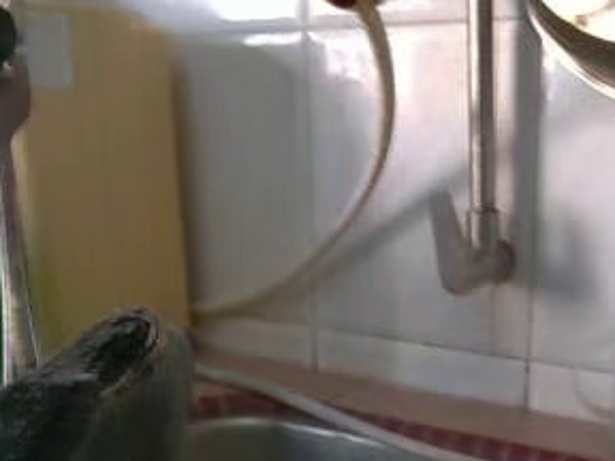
What's the z-distance of the spot at pixel (571,363) from the camera?
From the lens, the spot at pixel (571,363) is about 57.9 cm away.
Which one is farther, camera-wise: the spot at pixel (468,88) or the spot at pixel (142,208)?
Between the spot at pixel (142,208) and the spot at pixel (468,88), the one that lies farther from the camera is the spot at pixel (142,208).
Quick one: depth of the spot at pixel (75,235)?
Looking through the camera, the spot at pixel (75,235) is about 64.3 cm away.
In this picture, how far from the camera is the spot at pixel (588,20)?
The distance between the lens and the spot at pixel (588,20) is 48.7 cm.
What distance separates the spot at pixel (552,7) from the camera?
The distance between the lens and the spot at pixel (552,7) is 50.2 cm.
how far away is the spot at pixel (588,20) from the spot at pixel (552,7)
In the real scene, the spot at pixel (552,7) and the spot at pixel (588,20) are separated by 2.5 cm, point to point.
Find the distance between the spot at pixel (274,20) and the camera.
From where the picture was taken, the spot at pixel (274,20) is about 69.5 cm away.
